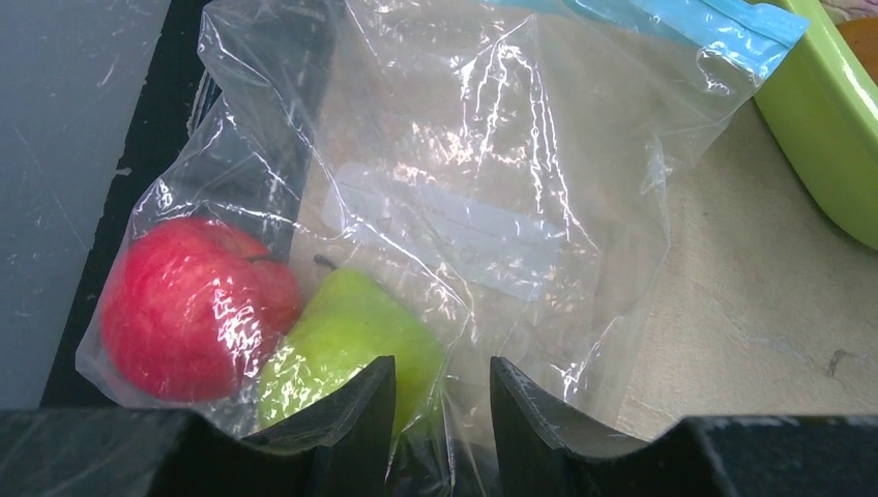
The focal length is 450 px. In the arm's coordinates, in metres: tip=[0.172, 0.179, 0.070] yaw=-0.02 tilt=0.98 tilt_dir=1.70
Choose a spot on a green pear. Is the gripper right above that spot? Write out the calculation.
Green pear: pixel (355, 326)
Spot straight below the gripper: (470, 362)
Offset right in the picture ≈ -0.035 m
Offset up in the picture ≈ 0.013 m
Picture right, in the arm's axes = (cos(yaw), sin(yaw)) = (cos(-0.02), sin(-0.02)) = (1.000, -0.020)
Picture up, in the arm's axes = (-sin(yaw), cos(yaw)) = (0.020, 1.000)
Move = offset right × picture right + offset up × picture up = -0.035 × (1.000, -0.020) + 0.013 × (0.020, 1.000) = (-0.035, 0.014) m
New position = tip + move = (0.172, 0.179) + (-0.035, 0.014) = (0.137, 0.193) m
Length of the move = √((-0.035)² + 0.014²) = 0.038 m
Lined up (within 0.02 m)? 0.038 ≥ 0.02, so no
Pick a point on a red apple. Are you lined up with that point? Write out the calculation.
Red apple: pixel (199, 299)
Spot straight below the gripper: (470, 362)
Offset right in the picture ≈ -0.091 m
Offset up in the picture ≈ 0.023 m
Picture right, in the arm's axes = (cos(yaw), sin(yaw)) = (cos(-0.02), sin(-0.02)) = (1.000, -0.020)
Picture up, in the arm's axes = (-sin(yaw), cos(yaw)) = (0.020, 1.000)
Move = offset right × picture right + offset up × picture up = -0.091 × (1.000, -0.020) + 0.023 × (0.020, 1.000) = (-0.091, 0.025) m
New position = tip + move = (0.172, 0.179) + (-0.091, 0.025) = (0.081, 0.204) m
Length of the move = √((-0.091)² + 0.025²) = 0.094 m
Lined up (within 0.02 m)? 0.094 ≥ 0.02, so no
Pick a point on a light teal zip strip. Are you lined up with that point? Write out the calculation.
Light teal zip strip: pixel (751, 33)
Spot straight below the gripper: (470, 362)
Offset right in the picture ≈ 0.093 m
Offset up in the picture ≈ 0.087 m
Picture right, in the arm's axes = (cos(yaw), sin(yaw)) = (cos(-0.02), sin(-0.02)) = (1.000, -0.020)
Picture up, in the arm's axes = (-sin(yaw), cos(yaw)) = (0.020, 1.000)
Move = offset right × picture right + offset up × picture up = 0.093 × (1.000, -0.020) + 0.087 × (0.020, 1.000) = (0.095, 0.085) m
New position = tip + move = (0.172, 0.179) + (0.095, 0.085) = (0.267, 0.264) m
Length of the move = √(0.095² + 0.085²) = 0.127 m
Lined up (within 0.02 m)? 0.127 ≥ 0.02, so no
